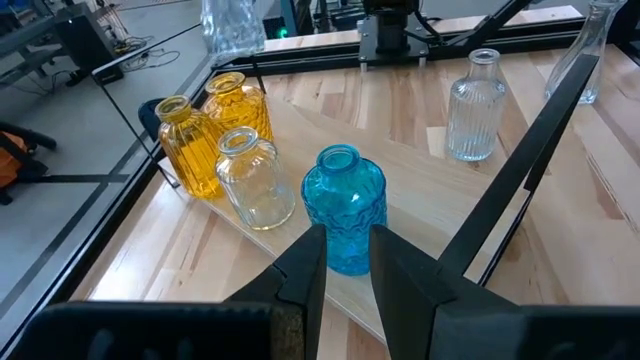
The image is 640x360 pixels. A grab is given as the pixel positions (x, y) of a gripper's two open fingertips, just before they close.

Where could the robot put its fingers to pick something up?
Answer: [[443, 77], [516, 88]]

